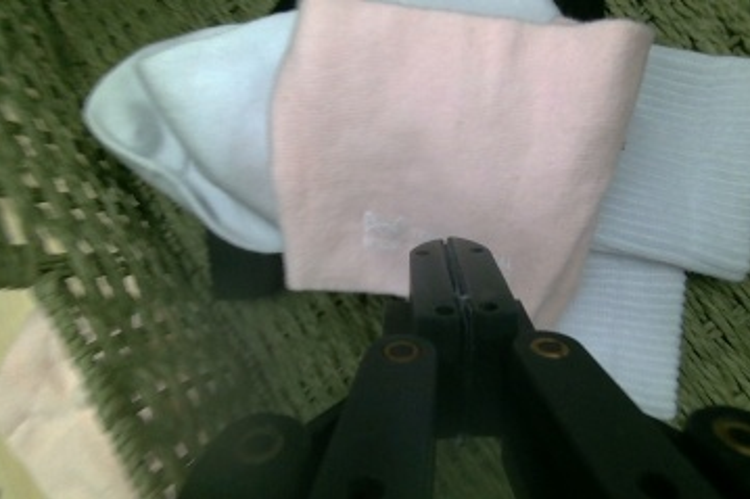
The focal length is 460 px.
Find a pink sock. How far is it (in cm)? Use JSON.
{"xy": [448, 163], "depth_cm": 12.5}
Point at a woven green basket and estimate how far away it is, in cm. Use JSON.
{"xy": [191, 360], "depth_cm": 15.5}
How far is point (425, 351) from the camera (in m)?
0.071
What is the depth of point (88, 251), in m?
0.143
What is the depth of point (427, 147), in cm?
12.4
